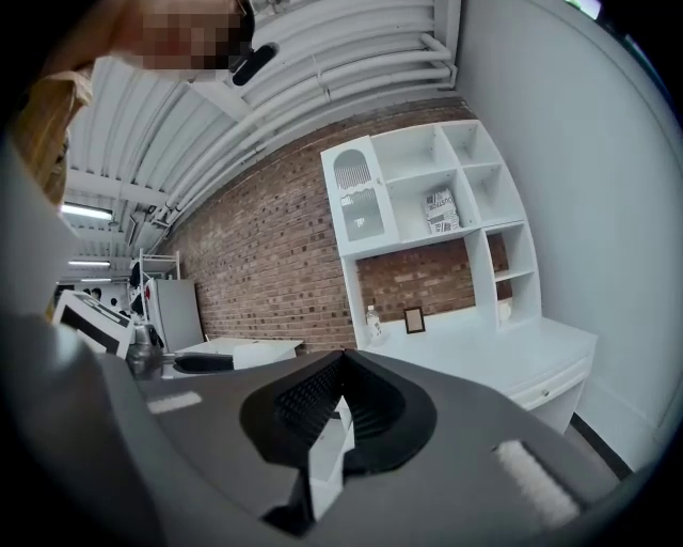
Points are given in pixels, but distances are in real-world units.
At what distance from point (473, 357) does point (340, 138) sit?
64.96 inches

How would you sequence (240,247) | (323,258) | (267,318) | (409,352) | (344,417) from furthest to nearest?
(240,247)
(267,318)
(323,258)
(409,352)
(344,417)

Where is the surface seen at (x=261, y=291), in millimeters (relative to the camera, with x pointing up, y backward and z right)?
(-190, -1320, -722)

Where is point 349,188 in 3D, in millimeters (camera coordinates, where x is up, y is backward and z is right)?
(414, -771, 28)

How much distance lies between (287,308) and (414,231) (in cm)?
108.4

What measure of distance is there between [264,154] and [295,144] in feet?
1.235

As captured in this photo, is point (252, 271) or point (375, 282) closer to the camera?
point (375, 282)

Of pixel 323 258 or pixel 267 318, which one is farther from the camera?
pixel 267 318

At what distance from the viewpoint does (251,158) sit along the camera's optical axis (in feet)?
4.462

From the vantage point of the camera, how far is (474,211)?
0.606m

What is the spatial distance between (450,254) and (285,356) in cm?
125.9

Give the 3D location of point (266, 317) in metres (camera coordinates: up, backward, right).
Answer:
(-0.426, -1.306, -0.685)

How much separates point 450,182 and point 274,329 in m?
1.642

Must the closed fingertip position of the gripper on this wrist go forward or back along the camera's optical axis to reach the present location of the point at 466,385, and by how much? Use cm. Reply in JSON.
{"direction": "back", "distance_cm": 5.7}

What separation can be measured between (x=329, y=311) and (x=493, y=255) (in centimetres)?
116.3

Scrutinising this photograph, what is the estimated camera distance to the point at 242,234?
1404mm

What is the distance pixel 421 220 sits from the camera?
0.885m

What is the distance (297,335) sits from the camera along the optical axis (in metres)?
1.212

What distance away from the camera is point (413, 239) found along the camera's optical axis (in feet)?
2.278

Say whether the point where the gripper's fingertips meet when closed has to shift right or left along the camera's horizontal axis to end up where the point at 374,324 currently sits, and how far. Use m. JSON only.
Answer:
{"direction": "right", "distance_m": 0.164}

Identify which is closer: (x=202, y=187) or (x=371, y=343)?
(x=371, y=343)

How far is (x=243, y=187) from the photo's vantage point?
4.695ft

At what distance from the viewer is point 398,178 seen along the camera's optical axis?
705 millimetres

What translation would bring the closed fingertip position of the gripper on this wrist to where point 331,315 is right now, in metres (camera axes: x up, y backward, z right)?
(-0.280, -1.026, -0.084)

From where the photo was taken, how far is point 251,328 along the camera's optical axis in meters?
1.362

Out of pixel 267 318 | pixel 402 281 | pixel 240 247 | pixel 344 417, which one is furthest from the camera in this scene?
pixel 240 247

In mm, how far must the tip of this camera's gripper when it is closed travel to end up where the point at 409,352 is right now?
715
